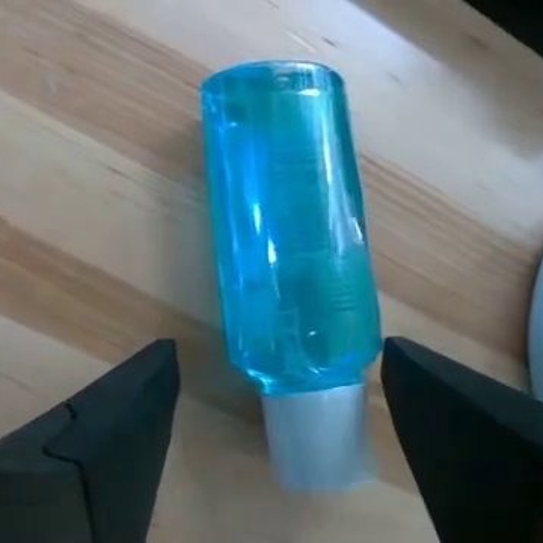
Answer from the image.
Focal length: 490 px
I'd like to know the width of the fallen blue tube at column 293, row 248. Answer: 28 millimetres
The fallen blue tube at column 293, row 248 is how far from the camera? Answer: Depth: 83 millimetres.
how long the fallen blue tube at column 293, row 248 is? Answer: Somewhere around 81 millimetres.
